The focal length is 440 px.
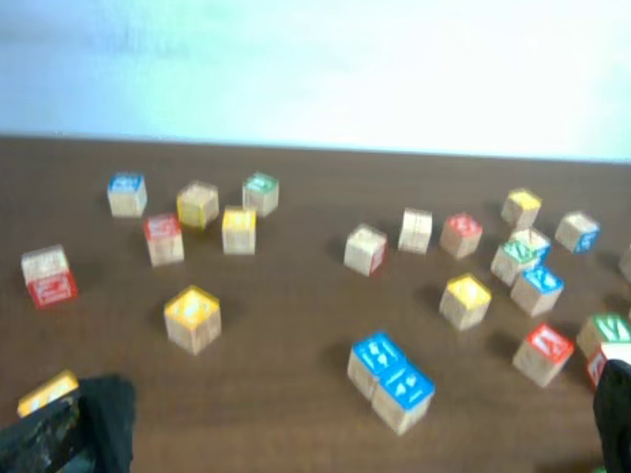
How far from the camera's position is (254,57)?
0.598 metres

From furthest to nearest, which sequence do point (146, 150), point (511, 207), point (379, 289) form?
point (146, 150) > point (511, 207) > point (379, 289)

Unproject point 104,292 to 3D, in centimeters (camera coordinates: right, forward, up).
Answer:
(-18.9, 41.3, -5.1)

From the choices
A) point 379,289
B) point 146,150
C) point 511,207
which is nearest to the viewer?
point 379,289

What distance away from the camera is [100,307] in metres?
0.399

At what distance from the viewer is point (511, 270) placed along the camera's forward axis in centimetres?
44.4

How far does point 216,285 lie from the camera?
42.9cm

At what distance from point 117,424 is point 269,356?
0.281 metres

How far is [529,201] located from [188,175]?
1.425ft

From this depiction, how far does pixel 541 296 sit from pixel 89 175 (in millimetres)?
538

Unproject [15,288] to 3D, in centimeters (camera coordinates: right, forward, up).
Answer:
(-26.5, 41.2, -4.6)

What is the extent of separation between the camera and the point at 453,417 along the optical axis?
326 millimetres

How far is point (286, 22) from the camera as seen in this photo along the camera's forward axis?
572 mm

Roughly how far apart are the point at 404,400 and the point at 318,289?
155 mm

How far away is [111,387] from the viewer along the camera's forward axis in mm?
89

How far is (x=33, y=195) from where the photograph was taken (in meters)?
0.528

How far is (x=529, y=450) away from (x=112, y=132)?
64.0 cm

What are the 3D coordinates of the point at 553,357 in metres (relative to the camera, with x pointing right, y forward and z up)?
(0.191, 0.338, -0.097)

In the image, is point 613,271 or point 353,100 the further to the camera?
point 353,100

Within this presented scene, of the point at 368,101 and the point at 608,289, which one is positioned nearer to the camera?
the point at 608,289

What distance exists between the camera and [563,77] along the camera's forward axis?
24.70 inches

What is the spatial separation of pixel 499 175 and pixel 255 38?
0.397 m

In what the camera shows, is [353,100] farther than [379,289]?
Yes
